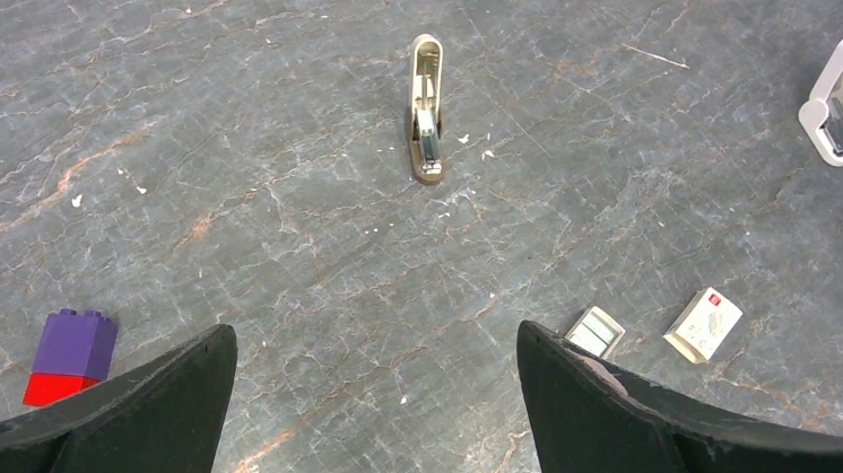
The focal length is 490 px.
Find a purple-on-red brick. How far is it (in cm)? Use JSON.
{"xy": [78, 339], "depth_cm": 30.5}
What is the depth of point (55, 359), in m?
0.299
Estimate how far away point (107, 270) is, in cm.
35.4
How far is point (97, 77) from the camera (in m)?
0.408
